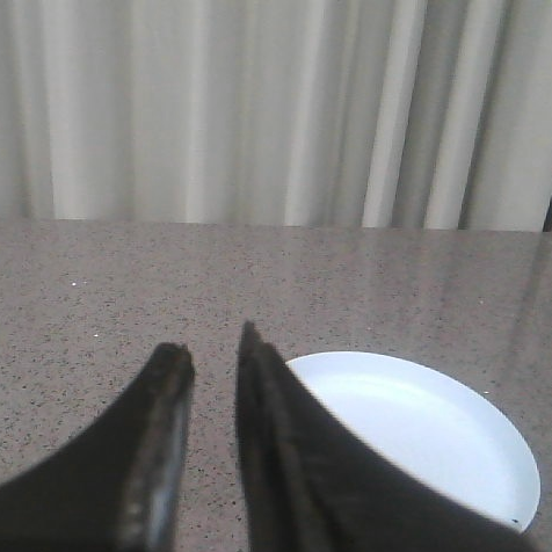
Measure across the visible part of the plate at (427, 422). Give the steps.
Physical span ~ 17.1 cm
Opposite edges: (315, 354), (539, 493)
Apparent span = sqrt((539 - 315)**2 + (493 - 354)**2) = 264 px
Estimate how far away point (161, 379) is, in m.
0.10
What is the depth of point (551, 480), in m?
0.36
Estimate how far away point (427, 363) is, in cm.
48.0
